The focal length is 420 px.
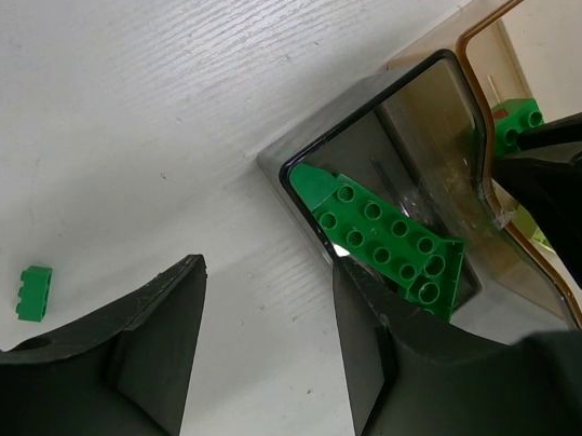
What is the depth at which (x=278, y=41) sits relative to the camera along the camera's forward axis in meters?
0.198

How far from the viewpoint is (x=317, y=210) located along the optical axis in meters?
0.205

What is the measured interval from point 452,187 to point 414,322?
0.549ft

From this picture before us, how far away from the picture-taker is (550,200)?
0.170 metres

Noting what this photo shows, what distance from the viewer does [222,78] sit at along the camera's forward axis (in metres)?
0.195

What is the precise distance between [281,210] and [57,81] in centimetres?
11.6

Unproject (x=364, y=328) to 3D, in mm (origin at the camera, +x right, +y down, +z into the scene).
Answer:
(16, 23, 90)

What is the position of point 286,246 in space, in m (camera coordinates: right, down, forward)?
(-0.002, 0.015, 0.222)

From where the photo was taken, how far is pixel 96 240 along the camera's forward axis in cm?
19.6

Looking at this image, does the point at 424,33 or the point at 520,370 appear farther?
the point at 424,33

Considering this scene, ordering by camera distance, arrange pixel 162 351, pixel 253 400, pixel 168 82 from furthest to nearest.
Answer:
1. pixel 253 400
2. pixel 168 82
3. pixel 162 351

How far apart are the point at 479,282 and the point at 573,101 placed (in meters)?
0.120

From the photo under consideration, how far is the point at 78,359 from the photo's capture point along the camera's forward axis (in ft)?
0.199

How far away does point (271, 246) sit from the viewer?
219 mm

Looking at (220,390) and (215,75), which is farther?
(220,390)

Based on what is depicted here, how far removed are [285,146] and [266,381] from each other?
0.432 ft

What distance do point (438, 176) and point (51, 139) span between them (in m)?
0.195

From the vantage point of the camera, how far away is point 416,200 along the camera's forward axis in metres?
0.236

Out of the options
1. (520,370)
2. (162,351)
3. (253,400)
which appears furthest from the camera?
(253,400)

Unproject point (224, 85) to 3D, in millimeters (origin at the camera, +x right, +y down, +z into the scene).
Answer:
(-31, -62, 196)

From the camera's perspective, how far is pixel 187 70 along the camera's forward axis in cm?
19.0

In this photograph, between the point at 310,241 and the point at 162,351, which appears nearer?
the point at 162,351

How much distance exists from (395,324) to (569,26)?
24.2 cm
